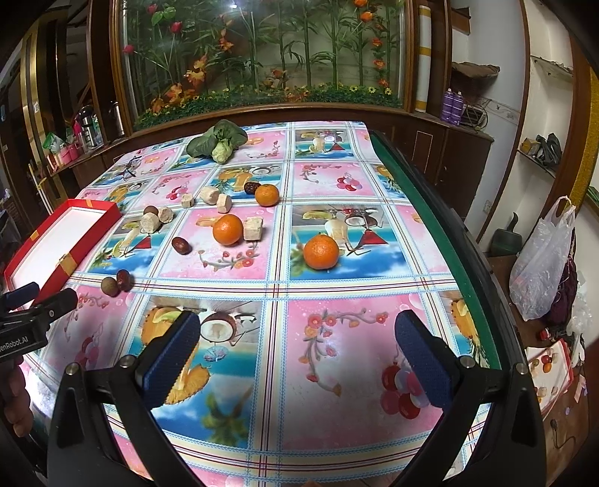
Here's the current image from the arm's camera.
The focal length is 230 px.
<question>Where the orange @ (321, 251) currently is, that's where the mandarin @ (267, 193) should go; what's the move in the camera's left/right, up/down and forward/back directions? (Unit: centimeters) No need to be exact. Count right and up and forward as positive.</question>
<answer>[6, -7, -8]</answer>
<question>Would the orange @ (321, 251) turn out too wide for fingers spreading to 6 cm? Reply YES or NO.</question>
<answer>NO</answer>
